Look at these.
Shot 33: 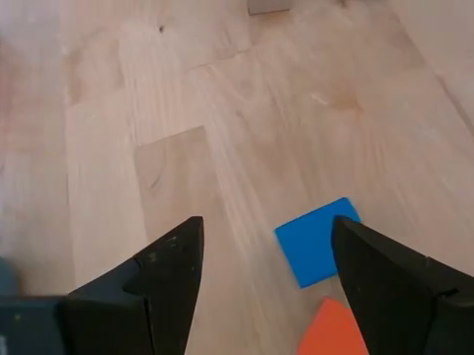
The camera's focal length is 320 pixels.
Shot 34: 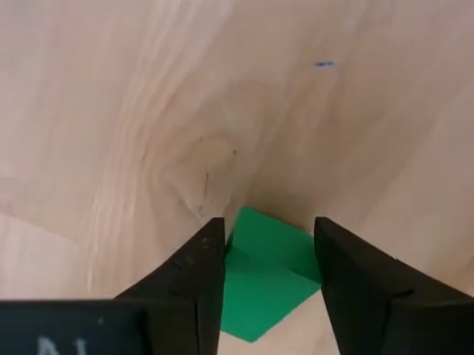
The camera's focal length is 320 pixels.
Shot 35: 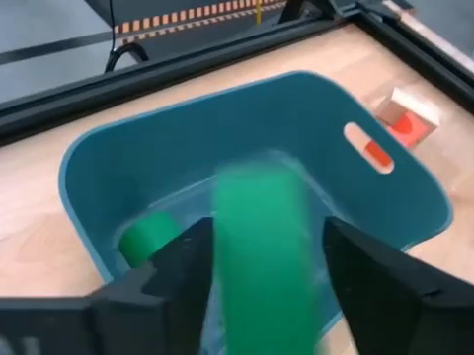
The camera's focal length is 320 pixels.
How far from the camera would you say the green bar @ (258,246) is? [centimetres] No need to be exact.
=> Around 10 cm.
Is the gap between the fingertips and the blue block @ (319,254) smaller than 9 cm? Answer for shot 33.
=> yep
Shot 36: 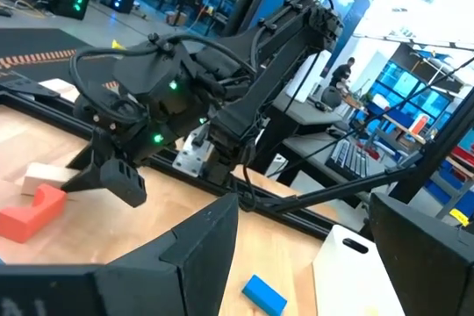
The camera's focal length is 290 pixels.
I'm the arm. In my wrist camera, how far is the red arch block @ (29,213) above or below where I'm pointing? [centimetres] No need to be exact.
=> Target offset 10 cm down.
